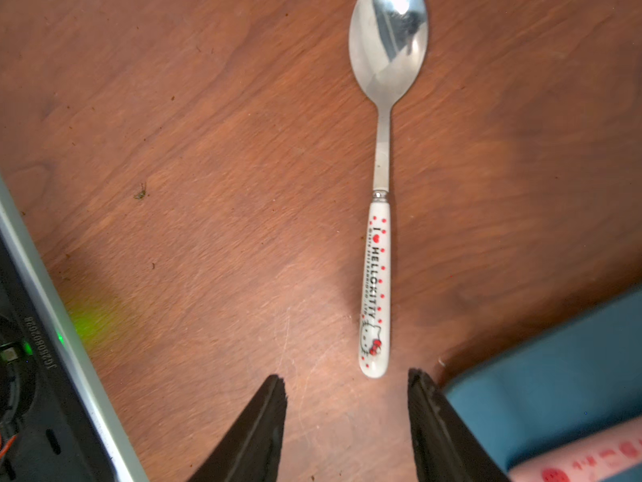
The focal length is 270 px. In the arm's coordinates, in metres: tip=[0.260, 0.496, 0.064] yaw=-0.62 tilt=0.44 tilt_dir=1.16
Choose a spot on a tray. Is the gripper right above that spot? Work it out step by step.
Tray: pixel (602, 333)
Where the gripper would land: (359, 344)
Offset right in the picture: about 0.111 m
Offset up in the picture: about 0.009 m
Picture right, in the arm's axes = (cos(yaw), sin(yaw)) = (cos(-0.62), sin(-0.62)) = (0.814, -0.581)
Picture up, in the arm's axes = (-sin(yaw), cos(yaw)) = (0.581, 0.814)
Move = offset right * picture right + offset up * picture up = 0.111 * (0.814, -0.581) + 0.009 * (0.581, 0.814) = (0.096, -0.057) m
New position = tip + move = (0.260, 0.496) + (0.096, -0.057) = (0.356, 0.439) m
Distance to move = sqrt(0.096^2 + (-0.057)^2) = 0.112 m
Lined up (within 0.02 m)? 0.112 >= 0.02, so no
